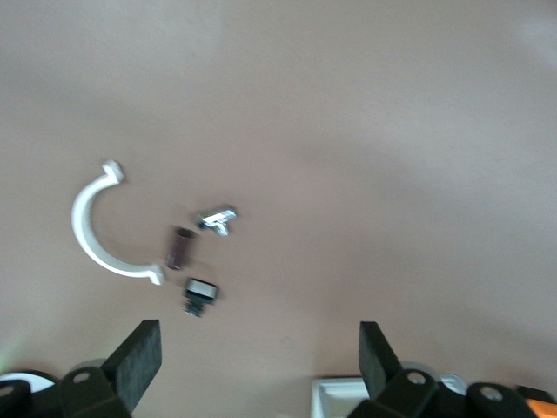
end effector tip to the white curved clamp distance:
15.7 inches
